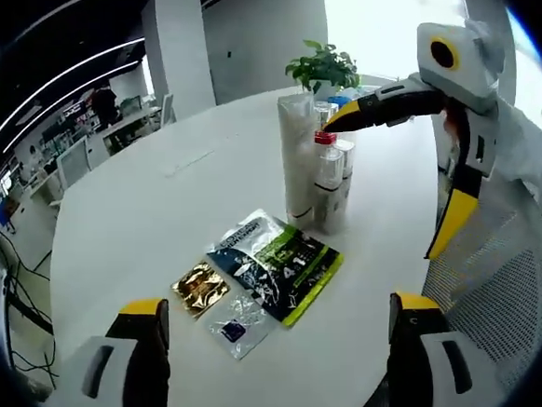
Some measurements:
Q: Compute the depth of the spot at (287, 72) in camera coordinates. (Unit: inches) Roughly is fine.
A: ~34 in
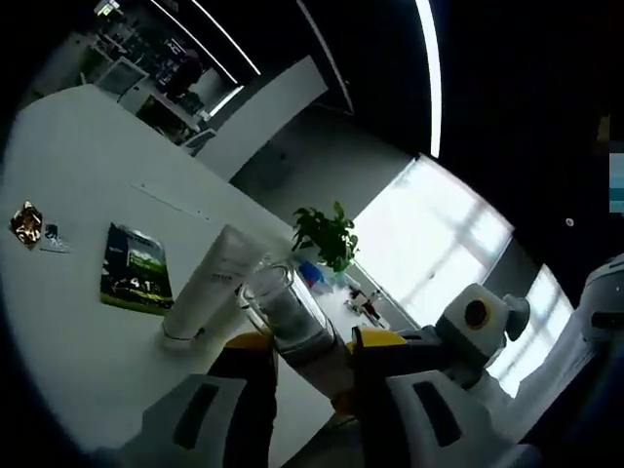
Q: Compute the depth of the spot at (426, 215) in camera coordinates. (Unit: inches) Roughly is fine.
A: ~94 in
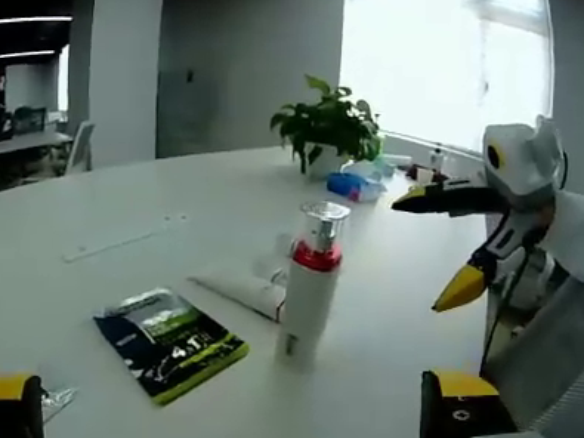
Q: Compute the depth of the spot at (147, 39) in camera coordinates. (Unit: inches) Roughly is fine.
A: ~101 in
